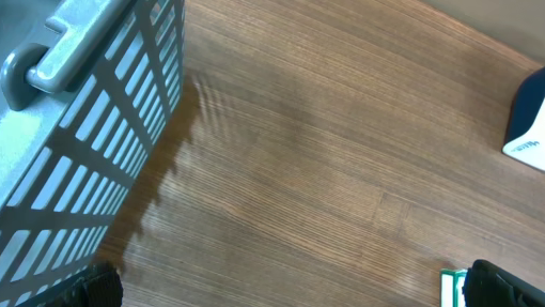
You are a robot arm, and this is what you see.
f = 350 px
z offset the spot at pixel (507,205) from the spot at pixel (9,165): 0.312 m
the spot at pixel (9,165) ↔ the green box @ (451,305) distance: 0.434 m
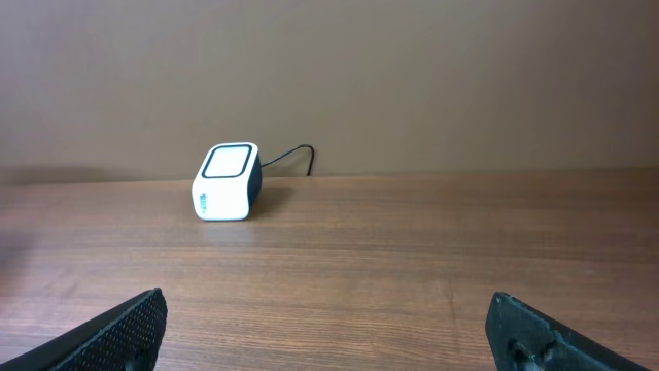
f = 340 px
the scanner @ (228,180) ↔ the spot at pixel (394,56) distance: 0.331 m
